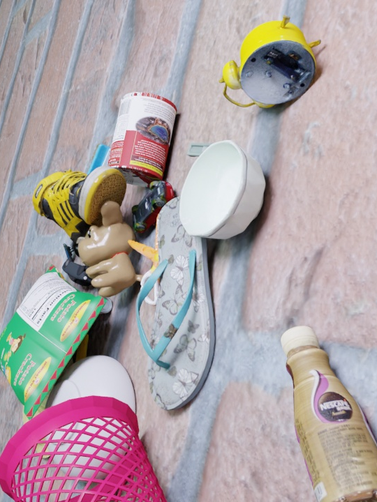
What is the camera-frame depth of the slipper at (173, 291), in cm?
77.8
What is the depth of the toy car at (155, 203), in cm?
92.7
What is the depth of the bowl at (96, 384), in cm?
89.6
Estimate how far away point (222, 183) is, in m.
0.719
